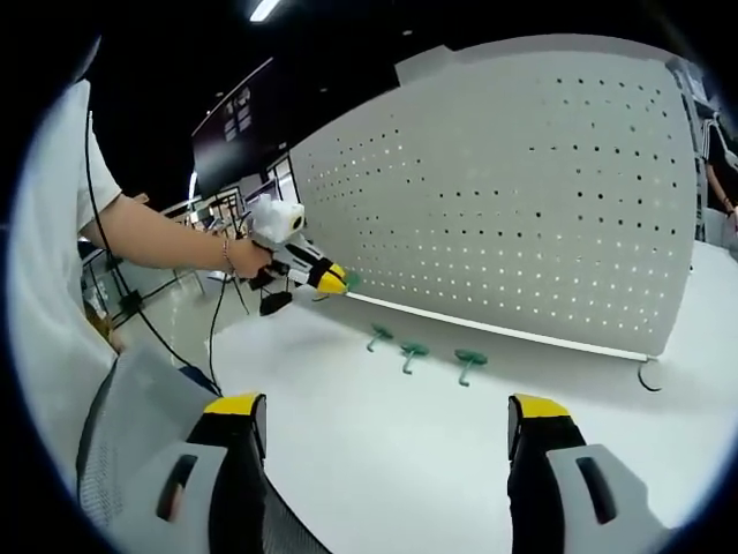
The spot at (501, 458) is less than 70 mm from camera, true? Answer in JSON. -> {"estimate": false}
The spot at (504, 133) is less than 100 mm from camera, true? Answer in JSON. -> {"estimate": false}
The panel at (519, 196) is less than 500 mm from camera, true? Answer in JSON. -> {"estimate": true}
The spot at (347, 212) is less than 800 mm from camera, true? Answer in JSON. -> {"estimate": true}
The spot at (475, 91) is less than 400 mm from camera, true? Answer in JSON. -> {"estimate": true}
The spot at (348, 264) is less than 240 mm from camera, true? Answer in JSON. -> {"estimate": false}
